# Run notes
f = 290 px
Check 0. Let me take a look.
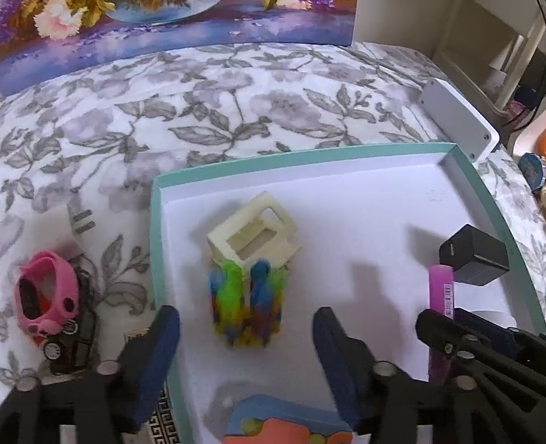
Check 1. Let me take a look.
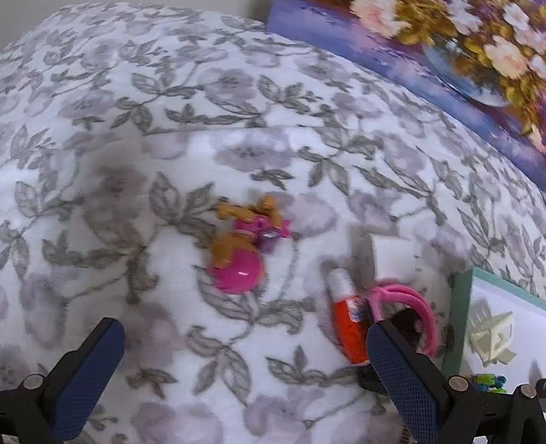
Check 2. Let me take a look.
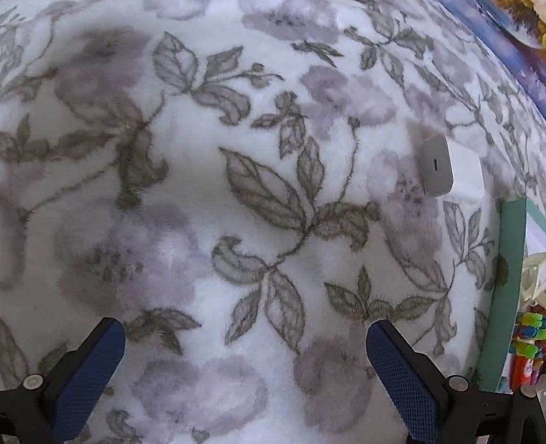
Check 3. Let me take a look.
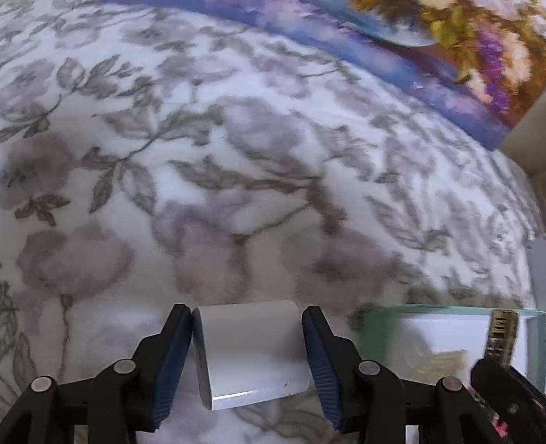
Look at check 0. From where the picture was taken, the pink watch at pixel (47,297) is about 15.3 cm away.
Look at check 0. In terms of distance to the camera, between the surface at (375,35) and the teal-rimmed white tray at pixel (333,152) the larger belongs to the surface at (375,35).
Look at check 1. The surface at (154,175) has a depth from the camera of 24.0 cm.
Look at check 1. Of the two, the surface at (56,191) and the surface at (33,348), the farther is the surface at (56,191).
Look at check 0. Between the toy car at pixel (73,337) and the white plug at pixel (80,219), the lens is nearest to the toy car.
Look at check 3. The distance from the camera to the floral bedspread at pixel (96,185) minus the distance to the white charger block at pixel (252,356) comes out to 4.5 cm.
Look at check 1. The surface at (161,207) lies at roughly 22.7 cm from the camera.
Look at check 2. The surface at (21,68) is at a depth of 11.5 cm.
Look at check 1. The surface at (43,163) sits 21.6 cm from the camera.
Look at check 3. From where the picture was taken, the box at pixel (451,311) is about 16.8 cm away.
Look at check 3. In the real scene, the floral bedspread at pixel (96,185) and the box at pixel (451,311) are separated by 24.4 cm, point to point.
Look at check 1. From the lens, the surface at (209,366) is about 18.3 cm away.
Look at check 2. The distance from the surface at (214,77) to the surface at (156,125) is 4.5 cm.
